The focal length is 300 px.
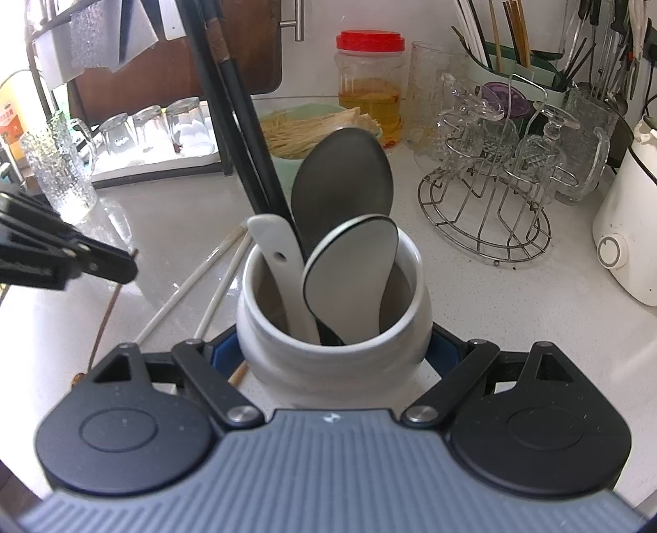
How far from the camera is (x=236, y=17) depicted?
29.9 cm

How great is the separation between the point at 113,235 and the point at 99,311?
0.11 meters

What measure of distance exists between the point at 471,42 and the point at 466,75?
0.158 ft

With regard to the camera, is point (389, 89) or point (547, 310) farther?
point (389, 89)

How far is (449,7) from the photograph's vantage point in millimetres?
314

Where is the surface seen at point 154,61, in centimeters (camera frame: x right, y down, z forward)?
(-26.1, -27.7, 32.0)

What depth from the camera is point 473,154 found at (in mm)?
286

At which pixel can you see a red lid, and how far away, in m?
(370, 42), 0.306 m

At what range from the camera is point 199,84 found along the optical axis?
35.4 cm

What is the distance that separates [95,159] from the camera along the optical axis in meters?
0.35

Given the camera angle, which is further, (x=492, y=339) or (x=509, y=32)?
(x=509, y=32)

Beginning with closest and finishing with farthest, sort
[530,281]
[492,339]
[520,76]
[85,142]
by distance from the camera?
1. [492,339]
2. [530,281]
3. [520,76]
4. [85,142]

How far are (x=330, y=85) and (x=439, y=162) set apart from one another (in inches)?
8.44

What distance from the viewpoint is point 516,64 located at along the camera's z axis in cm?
31.0

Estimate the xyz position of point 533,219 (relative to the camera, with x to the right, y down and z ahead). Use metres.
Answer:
(0.234, -0.038, 0.298)

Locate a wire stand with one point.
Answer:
(485, 213)

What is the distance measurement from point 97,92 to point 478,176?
23.23 inches

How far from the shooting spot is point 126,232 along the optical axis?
30.3 centimetres

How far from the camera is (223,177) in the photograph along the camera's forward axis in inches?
14.42
